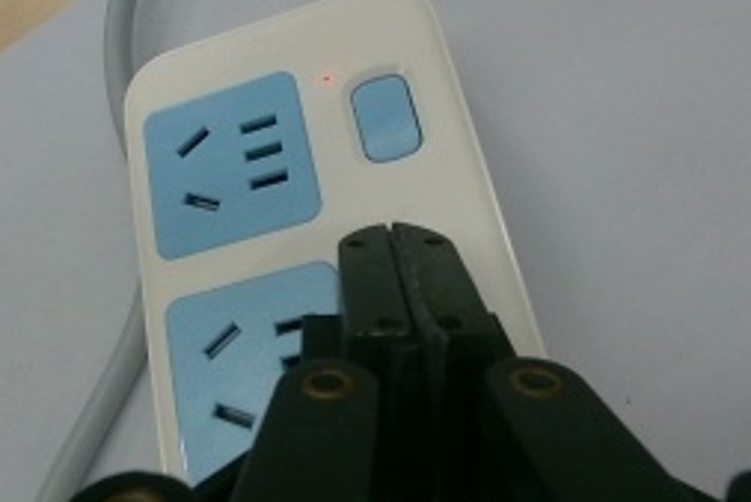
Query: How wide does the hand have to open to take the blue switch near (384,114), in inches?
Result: 0.5 in.
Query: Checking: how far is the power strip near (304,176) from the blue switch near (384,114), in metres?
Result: 0.020 m.
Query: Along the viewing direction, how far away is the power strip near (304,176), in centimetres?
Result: 12.7 cm.
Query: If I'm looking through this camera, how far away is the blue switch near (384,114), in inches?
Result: 5.0 in.
